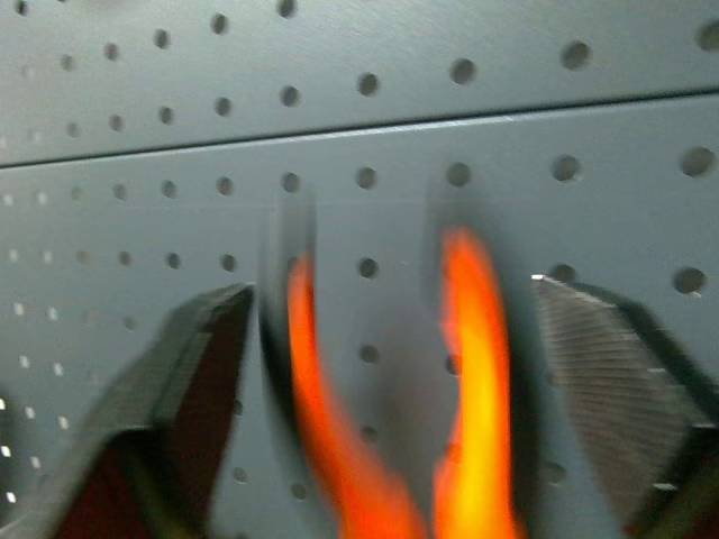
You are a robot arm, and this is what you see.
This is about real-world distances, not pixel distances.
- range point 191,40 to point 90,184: 8 centimeters
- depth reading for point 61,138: 20 centimeters
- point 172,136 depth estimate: 17 centimeters
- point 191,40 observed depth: 16 centimeters
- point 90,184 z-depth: 20 centimeters
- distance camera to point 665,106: 11 centimeters
